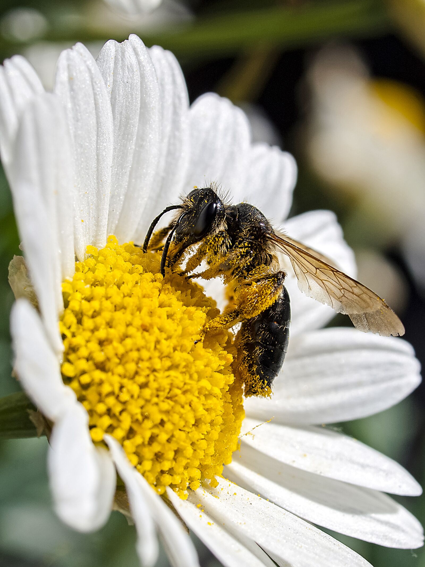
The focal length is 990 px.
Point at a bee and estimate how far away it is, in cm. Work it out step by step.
Position in the image: (258, 278)
Edge pixels: (161, 212), (396, 335)
Size in the image = √((396 - 161)² + (335 - 212)²) = 265 px
Physical size ≈ 1.3 cm
Distance = focal length · physical size / size in the image = 990 · 1.3 / 265 = 4.9 cm
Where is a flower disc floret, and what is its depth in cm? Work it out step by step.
Position in the image: (151, 365)
Edge pixels: (94, 248), (212, 483)
Size in the image = √((212 - 94)² + (483 - 248)²) = 263 px
Physical size ≈ 1.3 cm
Distance = focal length · physical size / size in the image = 990 · 1.3 / 263 = 4.9 cm
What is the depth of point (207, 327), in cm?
4.9
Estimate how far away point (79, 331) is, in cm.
4.6
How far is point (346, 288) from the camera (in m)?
0.050
